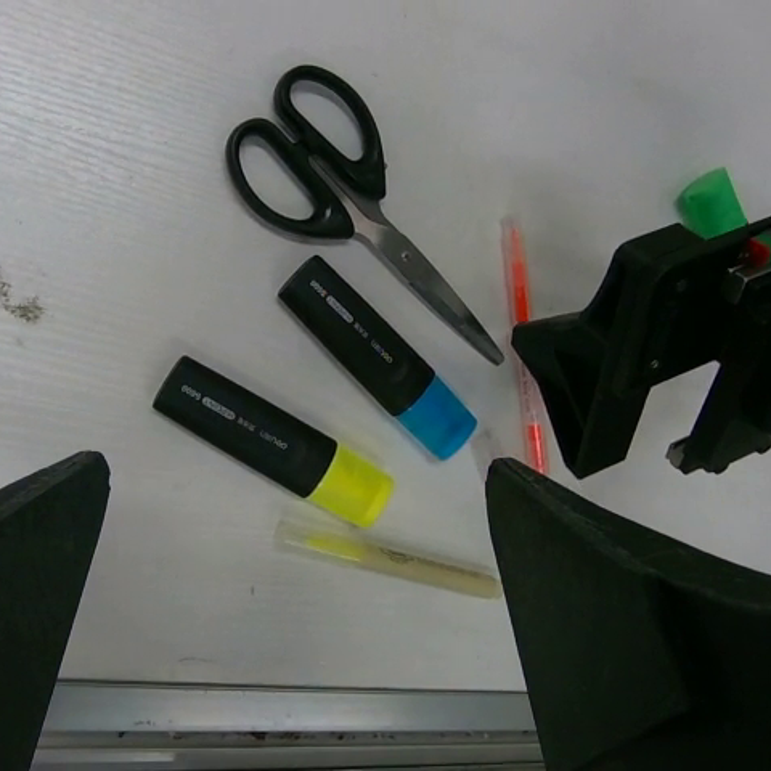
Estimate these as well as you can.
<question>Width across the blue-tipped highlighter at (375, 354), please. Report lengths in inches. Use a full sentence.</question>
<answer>Side to side, the width of the blue-tipped highlighter at (375, 354) is about 1.0in.</answer>
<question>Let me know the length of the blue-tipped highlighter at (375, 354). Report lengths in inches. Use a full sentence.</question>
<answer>Based on the photo, the length of the blue-tipped highlighter at (375, 354) is estimated at 4.1in.</answer>
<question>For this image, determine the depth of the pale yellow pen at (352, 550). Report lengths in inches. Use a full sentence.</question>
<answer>The camera is separated from the pale yellow pen at (352, 550) by 10.8in.</answer>
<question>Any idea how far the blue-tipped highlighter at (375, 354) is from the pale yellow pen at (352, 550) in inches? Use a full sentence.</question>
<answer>The 3D distance between the blue-tipped highlighter at (375, 354) and the pale yellow pen at (352, 550) comes to 3.4in.</answer>
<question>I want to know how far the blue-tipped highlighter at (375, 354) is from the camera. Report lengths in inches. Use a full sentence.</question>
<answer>From the lens, the blue-tipped highlighter at (375, 354) is about 10.3in away.</answer>
